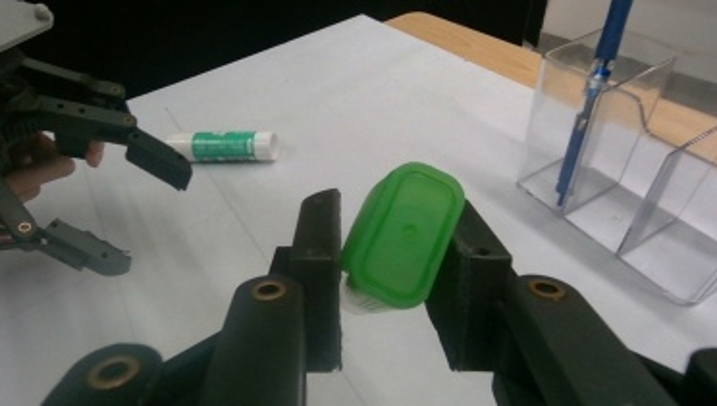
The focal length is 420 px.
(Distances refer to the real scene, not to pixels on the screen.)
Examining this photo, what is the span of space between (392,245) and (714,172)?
18.5 centimetres

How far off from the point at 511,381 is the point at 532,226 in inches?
9.01

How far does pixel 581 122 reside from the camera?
23.7cm

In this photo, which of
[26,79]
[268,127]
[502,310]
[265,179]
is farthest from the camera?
[268,127]

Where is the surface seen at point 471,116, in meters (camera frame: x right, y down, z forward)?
(0.101, -0.078, 0.380)

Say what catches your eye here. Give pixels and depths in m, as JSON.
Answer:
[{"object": "organizer", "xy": [669, 208], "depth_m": 0.214}, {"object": "green-and-white glue stick", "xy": [226, 145], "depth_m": 0.347}, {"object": "flat green cap", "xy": [403, 233], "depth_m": 0.080}]

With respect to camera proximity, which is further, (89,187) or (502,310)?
(89,187)

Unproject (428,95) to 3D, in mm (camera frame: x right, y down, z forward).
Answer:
(69, -106, 414)

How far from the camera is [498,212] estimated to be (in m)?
0.294

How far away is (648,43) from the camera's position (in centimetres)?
24.7

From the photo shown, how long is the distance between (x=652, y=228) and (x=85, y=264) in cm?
29.1

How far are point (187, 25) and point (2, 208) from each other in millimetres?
825

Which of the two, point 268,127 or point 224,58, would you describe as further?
point 224,58

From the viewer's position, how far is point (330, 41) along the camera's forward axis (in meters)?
0.524

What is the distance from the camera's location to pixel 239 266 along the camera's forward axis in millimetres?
281

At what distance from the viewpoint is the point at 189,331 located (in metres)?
0.249

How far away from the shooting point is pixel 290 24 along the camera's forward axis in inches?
43.00

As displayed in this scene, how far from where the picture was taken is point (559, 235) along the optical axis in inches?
10.82
